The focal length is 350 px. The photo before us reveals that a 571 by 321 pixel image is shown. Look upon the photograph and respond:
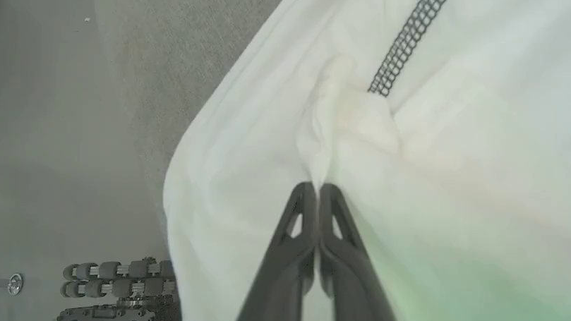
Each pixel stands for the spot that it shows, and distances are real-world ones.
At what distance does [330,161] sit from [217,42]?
10.9 centimetres

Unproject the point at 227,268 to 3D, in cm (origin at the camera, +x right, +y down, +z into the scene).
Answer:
(-2.4, 4.5, 14.5)

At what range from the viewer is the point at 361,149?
0.11 meters

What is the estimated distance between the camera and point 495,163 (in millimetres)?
101

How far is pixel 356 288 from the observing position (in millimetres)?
69

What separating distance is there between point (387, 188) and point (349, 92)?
0.04 meters

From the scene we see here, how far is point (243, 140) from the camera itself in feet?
0.50

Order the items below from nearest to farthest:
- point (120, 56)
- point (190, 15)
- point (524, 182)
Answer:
point (524, 182), point (190, 15), point (120, 56)

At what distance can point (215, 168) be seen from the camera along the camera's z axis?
158mm

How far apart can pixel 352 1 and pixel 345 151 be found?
0.06m

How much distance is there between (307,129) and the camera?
118mm

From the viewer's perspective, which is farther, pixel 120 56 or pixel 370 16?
pixel 120 56

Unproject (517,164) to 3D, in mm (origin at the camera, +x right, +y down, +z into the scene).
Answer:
(68, 1, 98)

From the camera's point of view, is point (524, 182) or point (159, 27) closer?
point (524, 182)

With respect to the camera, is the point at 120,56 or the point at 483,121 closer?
the point at 483,121

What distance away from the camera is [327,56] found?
130 mm

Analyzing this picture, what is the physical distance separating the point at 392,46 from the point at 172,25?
14.4 cm

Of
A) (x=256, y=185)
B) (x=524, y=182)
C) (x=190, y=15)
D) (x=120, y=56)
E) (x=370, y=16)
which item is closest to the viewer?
(x=524, y=182)

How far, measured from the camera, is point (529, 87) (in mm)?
99

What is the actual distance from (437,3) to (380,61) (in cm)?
2.5

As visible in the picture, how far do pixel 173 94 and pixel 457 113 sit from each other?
0.15 meters

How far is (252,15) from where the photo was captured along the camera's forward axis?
0.18 m

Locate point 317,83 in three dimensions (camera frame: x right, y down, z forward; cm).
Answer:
(1.2, -2.8, 12.7)
